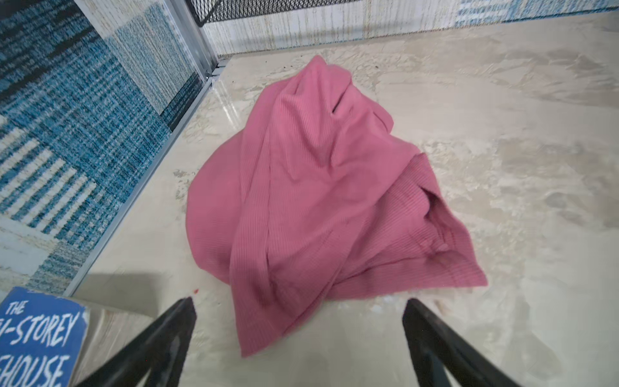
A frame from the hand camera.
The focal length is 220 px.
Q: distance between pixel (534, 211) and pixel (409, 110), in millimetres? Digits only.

138

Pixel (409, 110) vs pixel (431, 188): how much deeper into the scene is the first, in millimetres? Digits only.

93

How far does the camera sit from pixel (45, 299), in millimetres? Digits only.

161

